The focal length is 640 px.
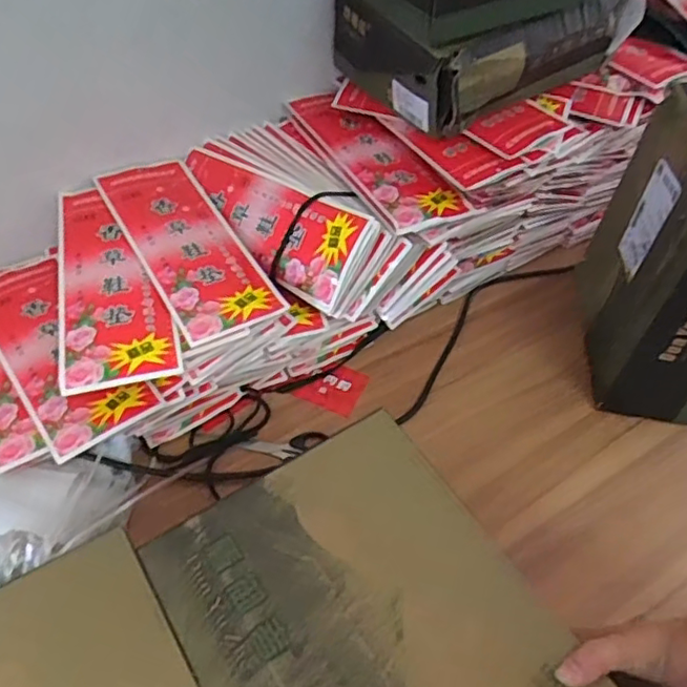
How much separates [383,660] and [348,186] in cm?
53.0

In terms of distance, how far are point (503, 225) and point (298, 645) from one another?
0.59m

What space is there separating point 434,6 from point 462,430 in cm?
48.1

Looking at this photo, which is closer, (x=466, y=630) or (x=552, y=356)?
(x=466, y=630)

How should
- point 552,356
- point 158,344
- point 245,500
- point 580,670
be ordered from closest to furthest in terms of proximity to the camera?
point 580,670 < point 245,500 < point 158,344 < point 552,356

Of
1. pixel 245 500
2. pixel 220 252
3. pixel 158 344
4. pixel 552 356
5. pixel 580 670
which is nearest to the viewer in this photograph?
pixel 580 670

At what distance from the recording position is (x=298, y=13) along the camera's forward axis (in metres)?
0.89

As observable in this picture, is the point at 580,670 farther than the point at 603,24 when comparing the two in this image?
No

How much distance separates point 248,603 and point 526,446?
408 mm

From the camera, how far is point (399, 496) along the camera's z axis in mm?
571

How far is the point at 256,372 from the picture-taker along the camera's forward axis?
76.4 cm

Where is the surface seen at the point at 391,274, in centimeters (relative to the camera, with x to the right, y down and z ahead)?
(5.9, -8.6, 78.9)

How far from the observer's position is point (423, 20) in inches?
26.30

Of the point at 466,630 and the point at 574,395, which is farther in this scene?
the point at 574,395

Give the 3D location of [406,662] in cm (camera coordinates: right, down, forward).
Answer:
(4.6, 23.4, 48.1)

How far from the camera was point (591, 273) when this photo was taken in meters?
0.88

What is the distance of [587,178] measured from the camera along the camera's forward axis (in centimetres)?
89.0

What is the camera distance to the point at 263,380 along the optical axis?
2.594 ft

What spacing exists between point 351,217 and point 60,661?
0.51 m

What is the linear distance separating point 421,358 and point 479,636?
40.7cm

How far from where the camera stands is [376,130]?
0.85 meters

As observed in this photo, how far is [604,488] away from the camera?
74.2 centimetres

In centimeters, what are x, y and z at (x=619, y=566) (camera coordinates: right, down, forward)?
(28.9, 23.3, 67.9)
